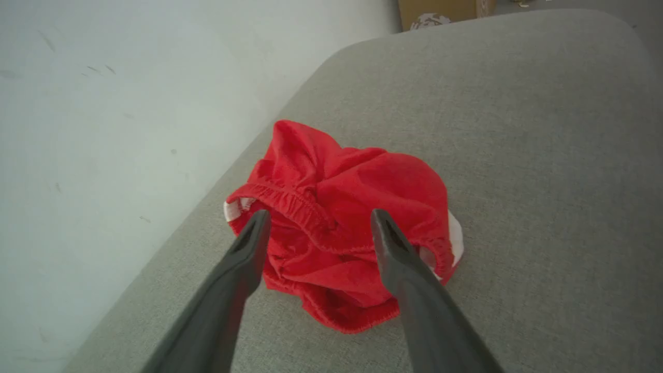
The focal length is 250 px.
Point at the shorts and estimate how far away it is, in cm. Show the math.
Location: (341, 223)
Endpoints: (300, 298), (393, 153)
Size in the image = √((393 − 300)² + (298 − 153)²) = 172 px
True size ≈ 12.0 cm
Depth = focal length × true size / size in the image = 250 × 12.0 / 172 = 17.4 cm
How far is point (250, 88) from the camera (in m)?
0.556
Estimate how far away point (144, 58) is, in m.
0.394
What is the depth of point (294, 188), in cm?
18.2
